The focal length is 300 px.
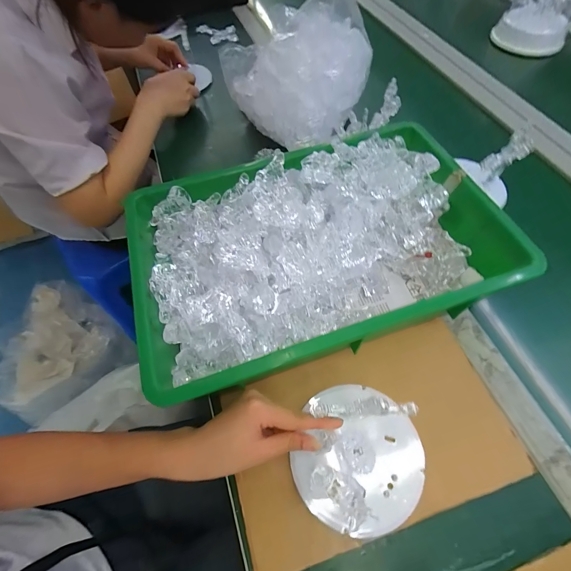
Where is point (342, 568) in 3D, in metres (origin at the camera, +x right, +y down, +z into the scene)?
(0.051, 0.254, 0.269)

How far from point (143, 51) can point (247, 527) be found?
0.843 metres

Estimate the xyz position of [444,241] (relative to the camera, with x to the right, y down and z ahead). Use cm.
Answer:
(20.6, -5.8, 38.9)

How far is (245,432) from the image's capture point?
260 mm

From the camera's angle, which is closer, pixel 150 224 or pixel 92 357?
pixel 150 224

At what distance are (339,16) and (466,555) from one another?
2.125 ft

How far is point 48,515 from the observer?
0.338m

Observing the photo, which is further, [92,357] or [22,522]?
[92,357]

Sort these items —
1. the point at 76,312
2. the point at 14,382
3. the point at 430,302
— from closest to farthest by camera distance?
the point at 430,302, the point at 14,382, the point at 76,312

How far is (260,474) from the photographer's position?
30.4cm

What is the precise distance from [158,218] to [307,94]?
0.959 feet

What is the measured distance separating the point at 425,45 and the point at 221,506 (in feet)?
3.019

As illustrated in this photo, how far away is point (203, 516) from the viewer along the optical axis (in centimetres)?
40.3

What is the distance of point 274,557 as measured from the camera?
273 millimetres

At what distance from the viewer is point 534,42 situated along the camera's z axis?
2.224 ft

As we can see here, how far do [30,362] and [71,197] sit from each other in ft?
2.879

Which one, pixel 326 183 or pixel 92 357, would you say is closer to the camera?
pixel 326 183

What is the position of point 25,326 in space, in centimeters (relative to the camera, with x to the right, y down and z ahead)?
(-93.2, 14.7, 107.4)

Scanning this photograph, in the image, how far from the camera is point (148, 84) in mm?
518

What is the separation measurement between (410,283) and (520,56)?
729 millimetres

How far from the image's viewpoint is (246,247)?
1.193 feet

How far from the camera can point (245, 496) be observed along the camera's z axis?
0.973 ft

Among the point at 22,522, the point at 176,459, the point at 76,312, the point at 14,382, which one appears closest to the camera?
the point at 176,459
